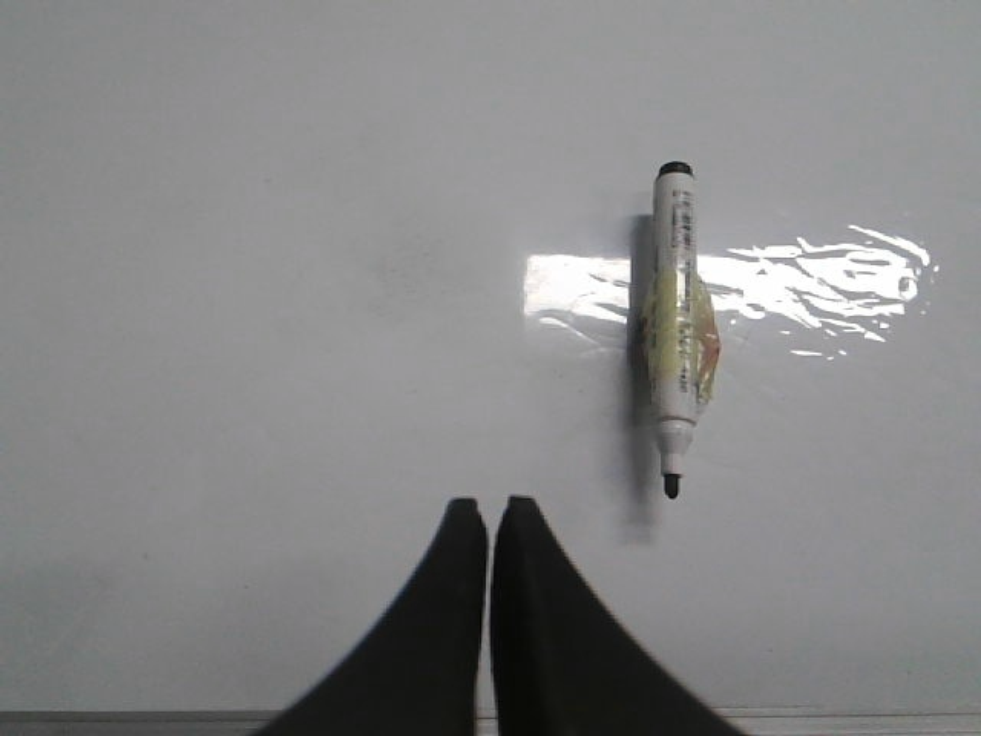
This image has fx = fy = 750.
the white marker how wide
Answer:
1.4 cm.
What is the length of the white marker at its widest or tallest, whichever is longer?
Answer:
12.4 cm.
